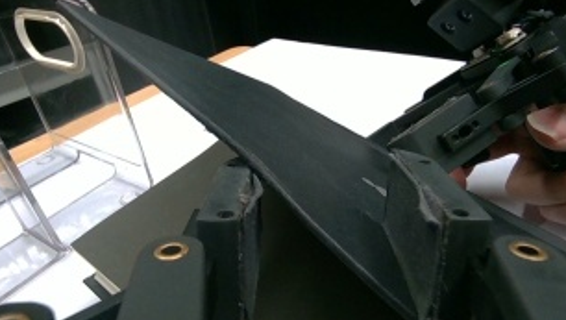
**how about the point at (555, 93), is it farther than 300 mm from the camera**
No

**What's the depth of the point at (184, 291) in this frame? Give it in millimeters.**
60 mm

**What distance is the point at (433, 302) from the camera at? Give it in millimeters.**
76 mm

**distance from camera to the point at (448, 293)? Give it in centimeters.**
7.5 cm

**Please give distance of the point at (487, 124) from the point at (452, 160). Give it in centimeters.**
2.7 cm

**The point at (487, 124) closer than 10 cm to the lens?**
No

